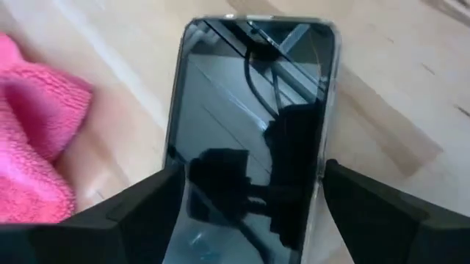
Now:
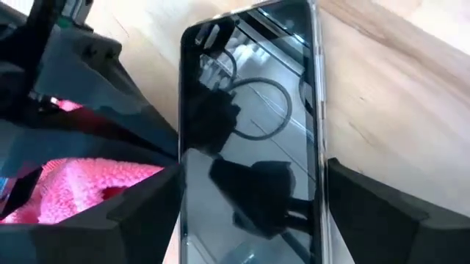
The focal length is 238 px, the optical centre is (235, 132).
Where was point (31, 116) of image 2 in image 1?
out of view
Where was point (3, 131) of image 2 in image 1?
out of view
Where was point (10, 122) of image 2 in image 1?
out of view
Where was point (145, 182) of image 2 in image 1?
on the gripper
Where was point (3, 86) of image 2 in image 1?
out of view
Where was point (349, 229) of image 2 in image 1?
on the gripper
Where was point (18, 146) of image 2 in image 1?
out of view
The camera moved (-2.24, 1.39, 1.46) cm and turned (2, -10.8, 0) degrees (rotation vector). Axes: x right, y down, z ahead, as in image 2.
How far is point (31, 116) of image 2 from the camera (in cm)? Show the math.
Same point in image 1: out of view, so can't triangulate
Estimated depth ≈ 10.1 cm
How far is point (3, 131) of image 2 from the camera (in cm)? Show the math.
Same point in image 1: out of view, so can't triangulate
Estimated depth ≈ 9.6 cm
